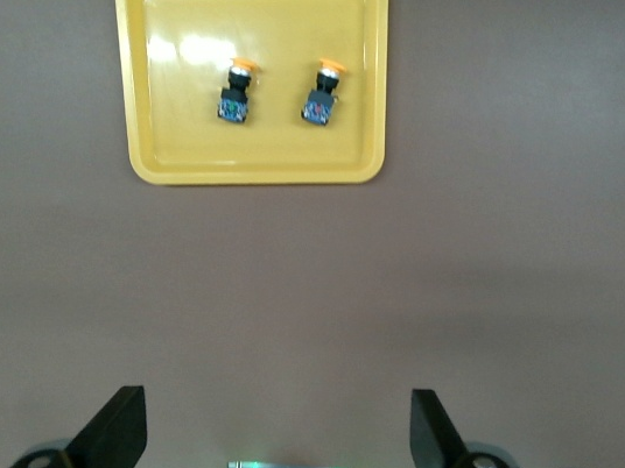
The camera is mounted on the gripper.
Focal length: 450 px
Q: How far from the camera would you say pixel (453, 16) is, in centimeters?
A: 57.8 cm
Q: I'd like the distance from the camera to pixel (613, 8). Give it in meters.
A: 0.576 m
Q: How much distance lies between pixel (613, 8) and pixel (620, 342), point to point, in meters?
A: 0.473 m
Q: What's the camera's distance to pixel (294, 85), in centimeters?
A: 59.7 cm
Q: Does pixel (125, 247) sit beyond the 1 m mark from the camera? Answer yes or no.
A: No
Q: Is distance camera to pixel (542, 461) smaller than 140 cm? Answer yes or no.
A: Yes
